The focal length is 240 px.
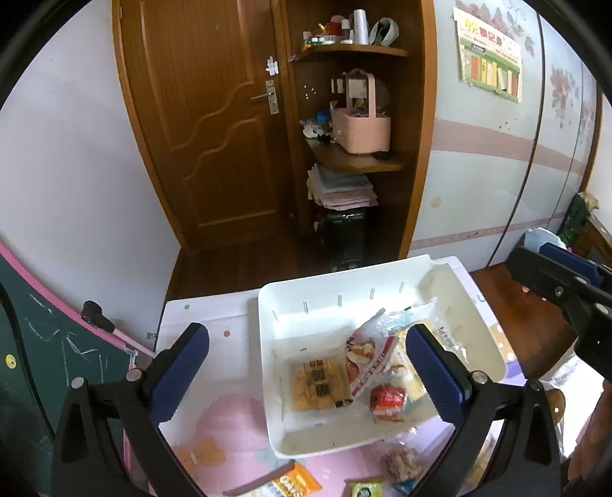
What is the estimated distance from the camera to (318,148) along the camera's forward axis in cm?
90.3

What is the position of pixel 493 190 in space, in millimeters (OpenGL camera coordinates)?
(888, 323, -803)

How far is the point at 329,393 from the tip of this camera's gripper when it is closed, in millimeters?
195

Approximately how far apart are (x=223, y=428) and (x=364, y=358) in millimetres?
234

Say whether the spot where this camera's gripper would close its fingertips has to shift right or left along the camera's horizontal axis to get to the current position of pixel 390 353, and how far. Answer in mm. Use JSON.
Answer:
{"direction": "right", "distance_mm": 110}

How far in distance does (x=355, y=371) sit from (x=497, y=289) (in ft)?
4.778

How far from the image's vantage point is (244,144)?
115.5 cm

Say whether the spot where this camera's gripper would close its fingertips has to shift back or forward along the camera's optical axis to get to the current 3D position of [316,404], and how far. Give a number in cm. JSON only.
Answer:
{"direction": "forward", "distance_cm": 12.9}

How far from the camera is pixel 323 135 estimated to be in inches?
37.20

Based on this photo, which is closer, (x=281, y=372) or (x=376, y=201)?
(x=281, y=372)

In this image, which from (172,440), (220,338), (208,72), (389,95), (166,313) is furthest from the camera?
(208,72)

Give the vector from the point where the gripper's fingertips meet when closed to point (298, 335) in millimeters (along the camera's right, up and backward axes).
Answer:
(-10, -92, -249)

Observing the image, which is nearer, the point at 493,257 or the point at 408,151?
the point at 408,151

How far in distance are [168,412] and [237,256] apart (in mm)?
1522

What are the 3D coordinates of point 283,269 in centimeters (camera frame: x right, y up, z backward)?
(-12.5, -6.0, -141.4)

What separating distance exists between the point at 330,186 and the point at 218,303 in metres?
0.829

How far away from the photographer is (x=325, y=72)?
908 millimetres

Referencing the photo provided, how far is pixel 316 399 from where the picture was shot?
0.263m

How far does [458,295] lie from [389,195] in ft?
2.302

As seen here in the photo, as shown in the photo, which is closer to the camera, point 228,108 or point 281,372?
point 281,372

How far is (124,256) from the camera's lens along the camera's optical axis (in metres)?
0.871

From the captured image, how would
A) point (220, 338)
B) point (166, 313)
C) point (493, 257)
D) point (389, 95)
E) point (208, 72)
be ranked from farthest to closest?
point (493, 257) → point (208, 72) → point (389, 95) → point (166, 313) → point (220, 338)

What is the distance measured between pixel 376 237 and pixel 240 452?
1100 millimetres

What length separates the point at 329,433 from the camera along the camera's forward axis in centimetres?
25.8

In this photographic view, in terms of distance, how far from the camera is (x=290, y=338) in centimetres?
37.6

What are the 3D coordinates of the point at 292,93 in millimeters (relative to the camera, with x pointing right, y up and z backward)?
(-60, 843, -979)

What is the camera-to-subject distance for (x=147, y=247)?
1096mm
